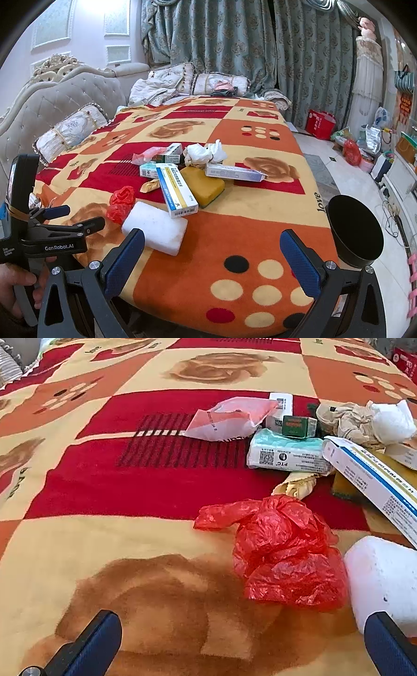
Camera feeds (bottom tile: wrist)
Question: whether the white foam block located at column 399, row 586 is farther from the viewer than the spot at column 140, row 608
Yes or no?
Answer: no

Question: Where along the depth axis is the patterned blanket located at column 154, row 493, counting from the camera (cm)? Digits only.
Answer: 25.1

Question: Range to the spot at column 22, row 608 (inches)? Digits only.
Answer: 6.9

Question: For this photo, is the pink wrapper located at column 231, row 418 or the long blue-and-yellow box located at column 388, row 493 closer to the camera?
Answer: long blue-and-yellow box

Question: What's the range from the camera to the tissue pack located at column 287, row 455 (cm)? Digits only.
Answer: 23.8

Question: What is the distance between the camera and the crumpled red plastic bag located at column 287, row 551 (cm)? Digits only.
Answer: 15.1

